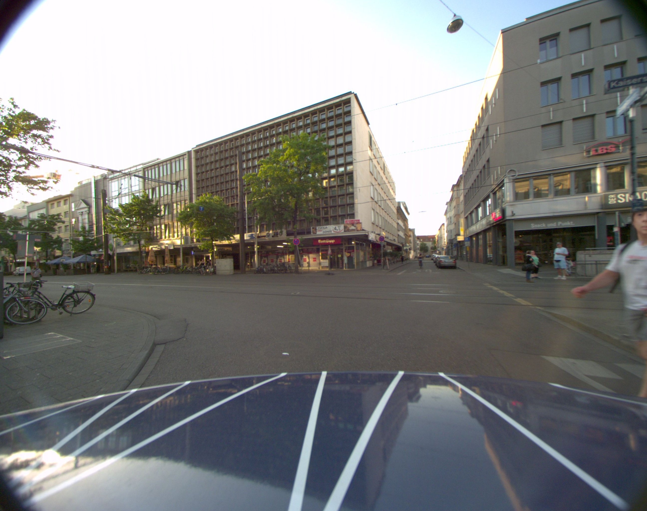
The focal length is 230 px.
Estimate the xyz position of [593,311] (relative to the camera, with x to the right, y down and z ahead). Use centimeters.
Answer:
(247, 49, 209)

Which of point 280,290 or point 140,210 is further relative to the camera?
point 140,210

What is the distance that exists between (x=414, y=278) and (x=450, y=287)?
4.19 meters

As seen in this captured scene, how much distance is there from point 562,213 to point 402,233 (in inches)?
1769

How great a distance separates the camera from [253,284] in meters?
15.3

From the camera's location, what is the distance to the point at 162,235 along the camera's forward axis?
36.0 metres

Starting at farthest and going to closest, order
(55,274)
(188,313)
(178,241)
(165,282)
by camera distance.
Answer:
(55,274)
(178,241)
(165,282)
(188,313)

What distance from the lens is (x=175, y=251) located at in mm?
34473

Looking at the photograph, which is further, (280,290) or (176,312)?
(280,290)

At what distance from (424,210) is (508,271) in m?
23.0

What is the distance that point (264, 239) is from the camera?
81.8 feet

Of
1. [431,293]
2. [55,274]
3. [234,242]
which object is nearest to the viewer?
[431,293]

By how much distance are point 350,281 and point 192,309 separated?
30.8 feet

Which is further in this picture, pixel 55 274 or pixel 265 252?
pixel 55 274

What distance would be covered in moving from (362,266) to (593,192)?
1852 centimetres

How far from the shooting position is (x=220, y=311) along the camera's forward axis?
764 cm

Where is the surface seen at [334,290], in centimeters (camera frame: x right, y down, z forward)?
(50, 165, 1152)

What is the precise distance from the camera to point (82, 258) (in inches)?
1517

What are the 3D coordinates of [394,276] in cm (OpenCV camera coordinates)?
(526, 142, 1712)

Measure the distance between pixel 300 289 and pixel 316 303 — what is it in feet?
13.3

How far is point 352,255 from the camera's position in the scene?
23.7 metres

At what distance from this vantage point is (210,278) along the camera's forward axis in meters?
21.0

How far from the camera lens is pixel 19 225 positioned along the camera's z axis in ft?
166
